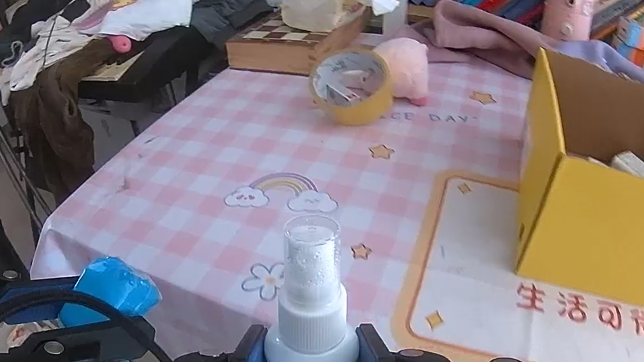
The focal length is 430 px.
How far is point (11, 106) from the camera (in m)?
0.736
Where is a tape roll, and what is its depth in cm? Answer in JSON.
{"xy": [350, 84], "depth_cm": 48.0}
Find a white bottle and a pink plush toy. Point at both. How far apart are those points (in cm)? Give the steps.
White bottle: at (311, 349), depth ≈ 11.5 cm
Pink plush toy: at (404, 55), depth ≈ 45.5 cm
Offset in the image plane ≈ 25.9 cm
Depth offset = 45.5 - 11.5 = 34.0 cm
Straight-line distance = √(offset in the image plane² + depth offset²) = √(25.9² + 34.0²) = 42.7 cm
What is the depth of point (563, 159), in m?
0.231
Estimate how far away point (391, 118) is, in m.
0.482
